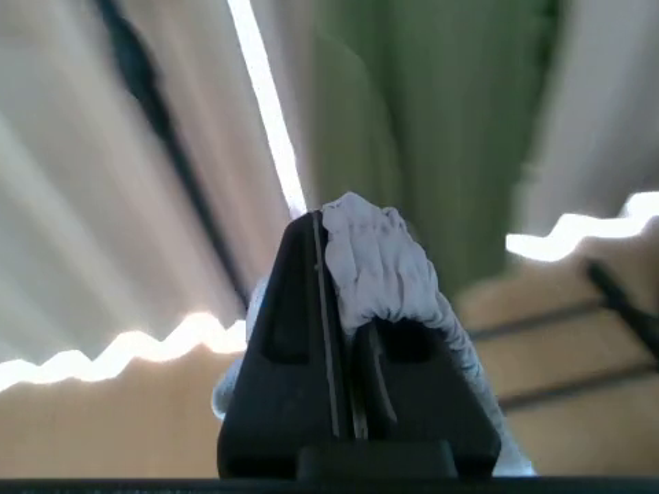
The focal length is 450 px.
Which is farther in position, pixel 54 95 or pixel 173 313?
pixel 173 313

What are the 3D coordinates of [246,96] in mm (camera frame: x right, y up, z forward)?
(-116, 210, 615)

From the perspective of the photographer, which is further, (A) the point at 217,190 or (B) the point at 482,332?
(B) the point at 482,332

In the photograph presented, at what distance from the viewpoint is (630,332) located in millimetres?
899

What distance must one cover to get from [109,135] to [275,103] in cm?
24.4

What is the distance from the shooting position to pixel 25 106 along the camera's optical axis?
0.560 metres

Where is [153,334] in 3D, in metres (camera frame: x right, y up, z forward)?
(-0.401, -0.198, 0.984)

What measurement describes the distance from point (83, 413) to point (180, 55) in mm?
807

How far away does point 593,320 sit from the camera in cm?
92.8

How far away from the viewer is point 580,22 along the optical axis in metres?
0.664

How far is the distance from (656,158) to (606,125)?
0.560 ft

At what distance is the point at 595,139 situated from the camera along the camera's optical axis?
2.729ft

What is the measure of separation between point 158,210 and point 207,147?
0.482 ft

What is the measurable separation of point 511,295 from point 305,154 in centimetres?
57.2

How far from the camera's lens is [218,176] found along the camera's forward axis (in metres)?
0.721

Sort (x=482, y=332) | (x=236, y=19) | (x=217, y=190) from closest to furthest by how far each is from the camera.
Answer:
(x=236, y=19), (x=217, y=190), (x=482, y=332)

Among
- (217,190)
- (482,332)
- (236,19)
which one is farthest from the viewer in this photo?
(482,332)

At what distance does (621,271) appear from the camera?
0.984 meters

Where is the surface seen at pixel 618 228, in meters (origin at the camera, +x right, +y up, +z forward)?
(0.638, 0.041, 1.025)

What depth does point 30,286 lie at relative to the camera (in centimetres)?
80.4

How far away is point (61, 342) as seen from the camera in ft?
3.123

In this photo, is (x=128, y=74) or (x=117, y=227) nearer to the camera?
(x=128, y=74)

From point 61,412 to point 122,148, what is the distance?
0.677m
